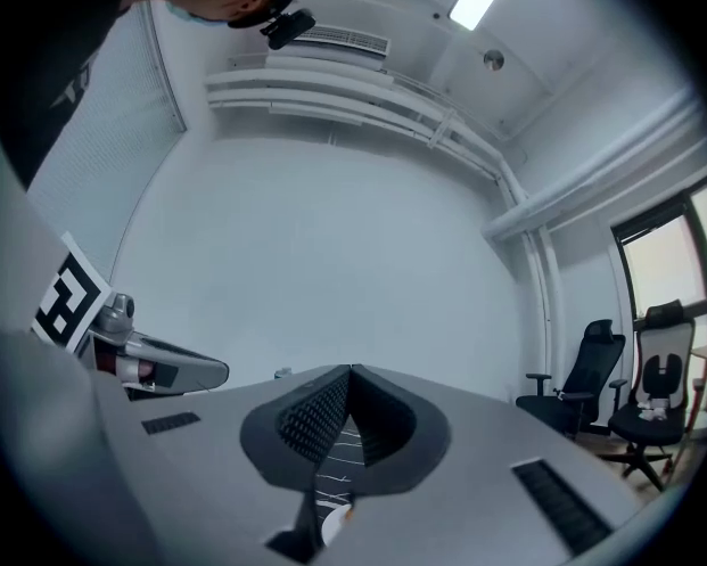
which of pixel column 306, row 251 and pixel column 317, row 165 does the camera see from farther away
Pixel column 317, row 165.
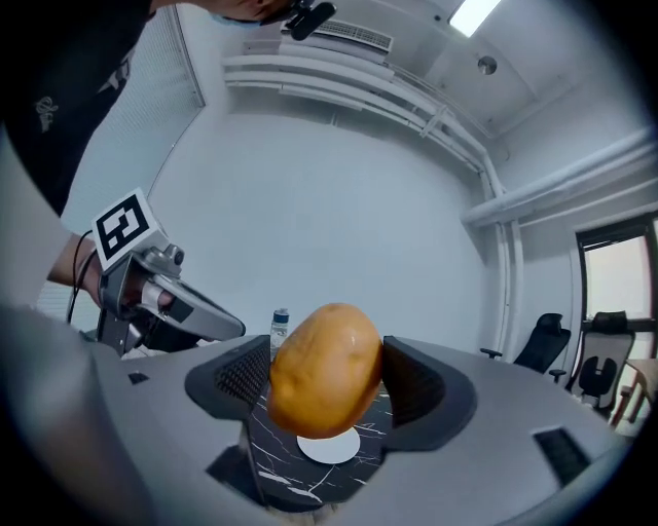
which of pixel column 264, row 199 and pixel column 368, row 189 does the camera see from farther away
Pixel column 368, row 189.
